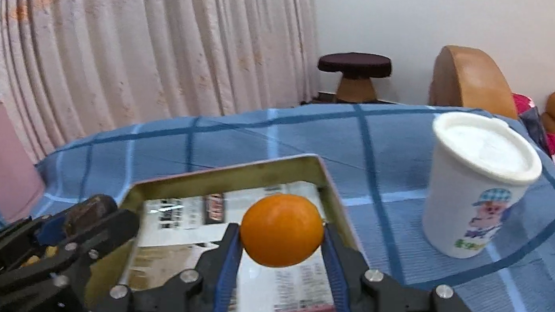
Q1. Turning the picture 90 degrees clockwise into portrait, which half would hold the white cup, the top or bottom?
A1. Bottom.

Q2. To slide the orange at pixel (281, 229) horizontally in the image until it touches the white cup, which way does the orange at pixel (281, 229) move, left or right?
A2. Right.

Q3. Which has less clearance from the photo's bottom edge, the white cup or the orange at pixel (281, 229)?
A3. The orange.

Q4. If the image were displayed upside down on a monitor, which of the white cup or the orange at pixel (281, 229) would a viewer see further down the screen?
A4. The white cup.

